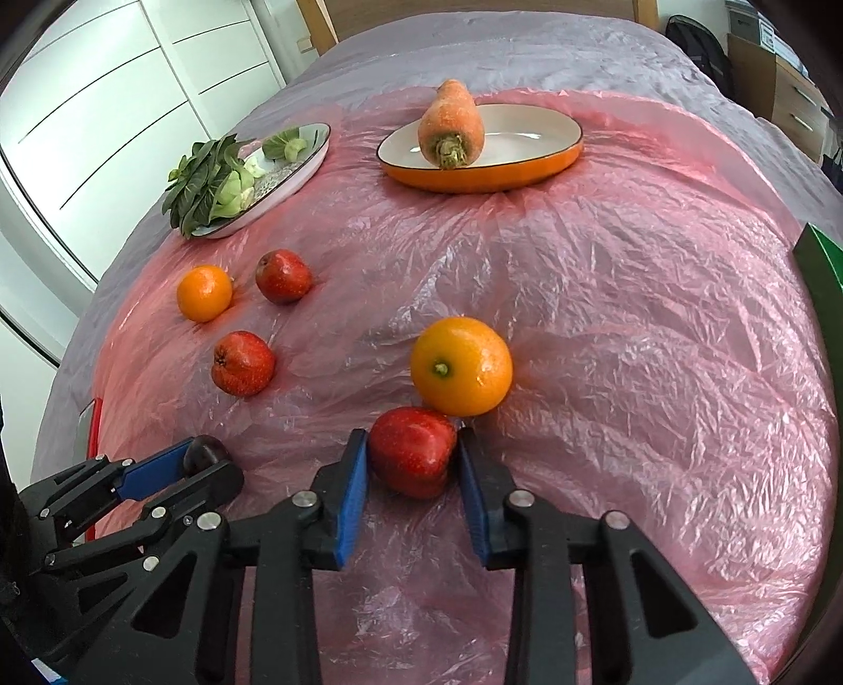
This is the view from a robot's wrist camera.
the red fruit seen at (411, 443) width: 1 in
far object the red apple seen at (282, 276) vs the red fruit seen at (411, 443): the red apple
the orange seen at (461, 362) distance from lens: 4 in
